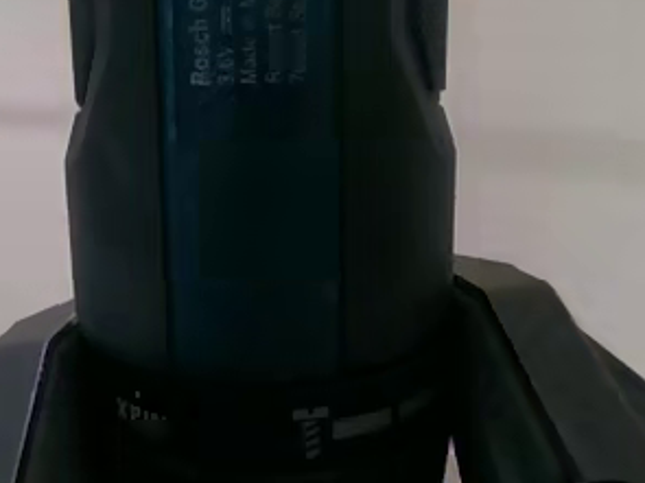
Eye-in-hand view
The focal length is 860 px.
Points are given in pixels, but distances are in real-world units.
Point (368, 309) and point (628, 383) are 21 mm apart.
As the crow flies, point (173, 210) to point (361, 350) is 20 mm.
Looking through the camera, point (130, 350) is about 73 mm away.
Point (361, 350) appears at a camera distance of 73 mm.
The estimated distance from point (106, 75) to point (130, 350) is 24 mm.
Along the camera's viewing axis, point (106, 75) is 66 mm out.
Point (628, 383) has a depth from the camera of 70 mm.
